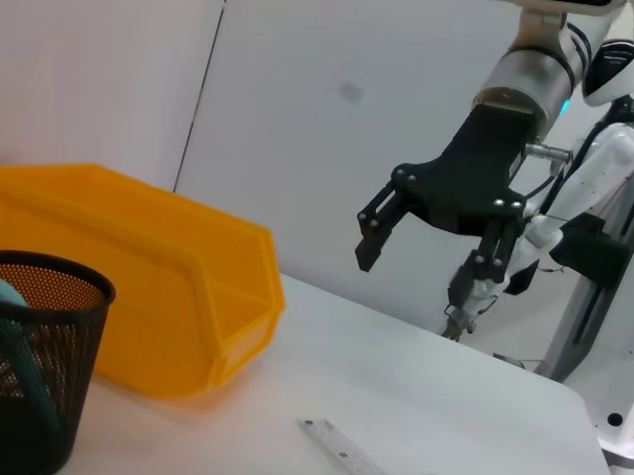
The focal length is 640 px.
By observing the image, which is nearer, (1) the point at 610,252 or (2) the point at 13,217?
(2) the point at 13,217

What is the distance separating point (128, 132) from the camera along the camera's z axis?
74.2cm

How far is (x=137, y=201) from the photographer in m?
0.573

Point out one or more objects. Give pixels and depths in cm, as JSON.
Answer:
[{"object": "ruler", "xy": [344, 461], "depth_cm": 46.6}, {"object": "pen holder", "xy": [37, 372], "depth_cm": 33.2}, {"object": "bin", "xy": [140, 301], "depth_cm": 44.5}]

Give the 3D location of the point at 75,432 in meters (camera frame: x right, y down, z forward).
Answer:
(-0.142, 0.115, 0.378)

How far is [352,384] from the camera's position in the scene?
607 mm

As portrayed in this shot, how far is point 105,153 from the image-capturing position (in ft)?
2.344

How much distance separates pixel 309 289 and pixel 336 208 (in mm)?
117

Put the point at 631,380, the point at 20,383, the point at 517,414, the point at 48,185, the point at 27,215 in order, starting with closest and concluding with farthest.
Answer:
1. the point at 20,383
2. the point at 27,215
3. the point at 48,185
4. the point at 517,414
5. the point at 631,380

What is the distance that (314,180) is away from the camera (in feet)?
2.875

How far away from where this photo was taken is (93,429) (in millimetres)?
414

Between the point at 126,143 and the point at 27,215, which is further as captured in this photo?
the point at 126,143

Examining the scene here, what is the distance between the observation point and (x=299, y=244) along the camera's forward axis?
0.900 meters

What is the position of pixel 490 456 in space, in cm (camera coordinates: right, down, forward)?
(15.0, 18.9, 55.5)

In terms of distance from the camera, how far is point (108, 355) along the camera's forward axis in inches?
18.39

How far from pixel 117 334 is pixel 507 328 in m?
2.847

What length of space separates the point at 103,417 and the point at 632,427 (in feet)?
6.787

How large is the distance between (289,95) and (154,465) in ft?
1.885
